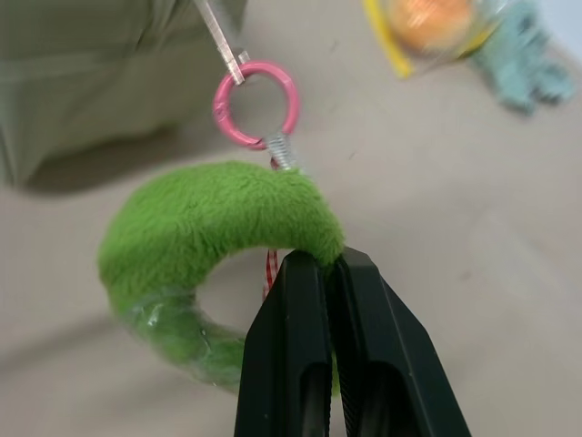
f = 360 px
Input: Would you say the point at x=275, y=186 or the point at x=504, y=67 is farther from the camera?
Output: My answer is the point at x=504, y=67.
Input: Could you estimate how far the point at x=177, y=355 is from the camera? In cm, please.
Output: 9 cm, roughly.
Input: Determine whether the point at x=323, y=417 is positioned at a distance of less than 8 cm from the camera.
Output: yes
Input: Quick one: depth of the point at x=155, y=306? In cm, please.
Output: Estimated at 8 cm.
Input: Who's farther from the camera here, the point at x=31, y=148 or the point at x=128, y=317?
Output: The point at x=31, y=148 is further away.
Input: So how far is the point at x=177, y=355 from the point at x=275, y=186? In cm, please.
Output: 5 cm or so.
